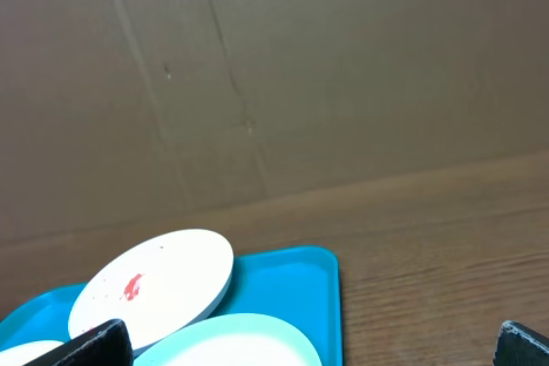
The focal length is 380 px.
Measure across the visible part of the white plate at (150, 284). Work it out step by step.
Physical span ≈ 18.4 cm
Edge pixels: (70, 332), (231, 250)
Span in pixels = √((231 − 70)² + (332 − 250)²) = 181 px
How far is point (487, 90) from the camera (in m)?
0.54
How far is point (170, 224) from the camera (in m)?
0.64
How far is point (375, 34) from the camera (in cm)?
52.3
